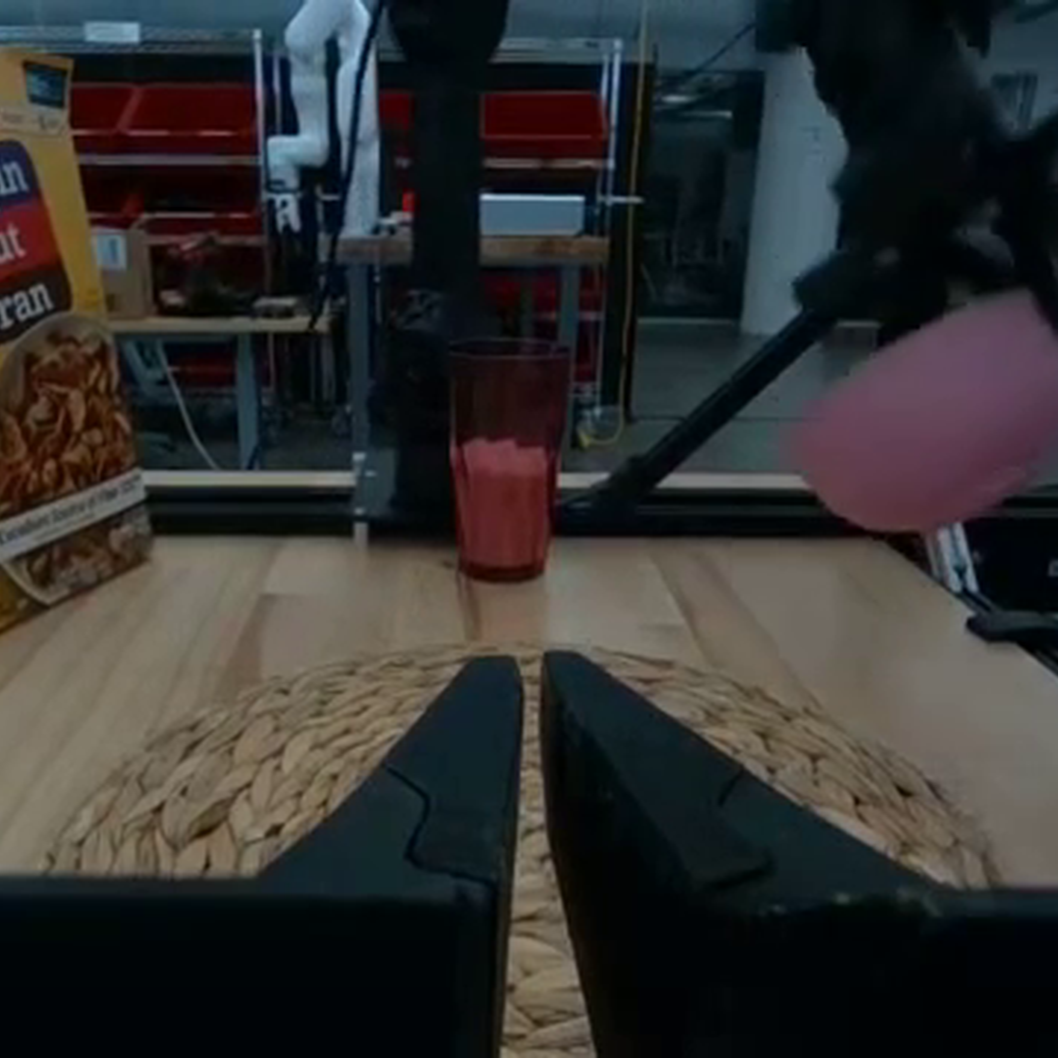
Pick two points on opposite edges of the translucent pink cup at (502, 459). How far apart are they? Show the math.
Physical size ≈ 7.1 cm
Edges: (454, 459), (556, 459)
Apparent size = 556 − 454 = 102 px
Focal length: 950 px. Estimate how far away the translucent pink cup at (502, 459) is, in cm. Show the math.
Distance = focal length × physical size / apparent size = 950 × 7.1 / 102 = 66.1 cm
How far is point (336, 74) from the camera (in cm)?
259.0
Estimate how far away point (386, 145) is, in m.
2.800
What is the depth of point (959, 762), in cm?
45.5
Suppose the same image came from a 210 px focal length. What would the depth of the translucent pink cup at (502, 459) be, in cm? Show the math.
Distance = focal length × physical size / apparent size = 210 × 7.1 / 102 = 14.6 cm
